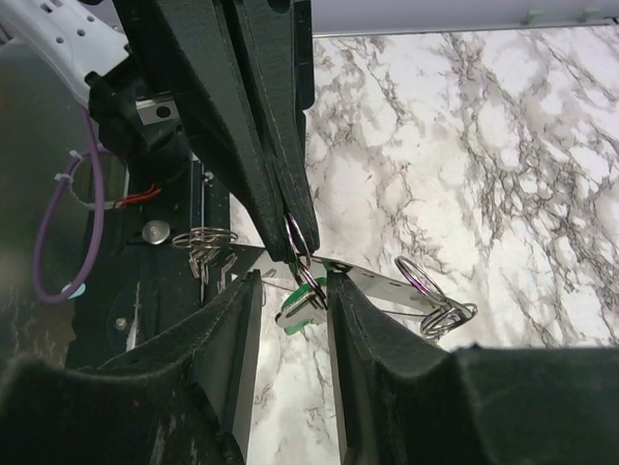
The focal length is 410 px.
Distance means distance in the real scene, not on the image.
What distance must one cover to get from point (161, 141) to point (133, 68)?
7.5 centimetres

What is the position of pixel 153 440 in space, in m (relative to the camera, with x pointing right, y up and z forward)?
(-0.022, -0.029, 0.057)

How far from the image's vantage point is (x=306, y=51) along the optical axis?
16.7 cm

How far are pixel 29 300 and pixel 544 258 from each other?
0.542 m

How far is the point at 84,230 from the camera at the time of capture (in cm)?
44.0

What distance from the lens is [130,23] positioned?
14.1 centimetres

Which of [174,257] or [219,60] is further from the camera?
[174,257]

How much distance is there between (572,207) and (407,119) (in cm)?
22.6

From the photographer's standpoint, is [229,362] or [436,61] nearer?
[229,362]

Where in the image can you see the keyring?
(297, 232)

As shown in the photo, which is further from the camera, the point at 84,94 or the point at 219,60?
the point at 84,94

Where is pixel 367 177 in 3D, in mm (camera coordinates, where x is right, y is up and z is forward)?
(70, 66, 488)

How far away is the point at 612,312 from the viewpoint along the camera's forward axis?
41.5cm

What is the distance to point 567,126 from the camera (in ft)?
1.764

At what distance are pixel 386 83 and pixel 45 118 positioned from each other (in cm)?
45.6

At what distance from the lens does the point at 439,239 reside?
45.0 cm

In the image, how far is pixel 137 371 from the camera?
6.2cm

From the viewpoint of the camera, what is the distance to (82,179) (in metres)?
0.472

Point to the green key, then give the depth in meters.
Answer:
(303,304), 0.153 meters
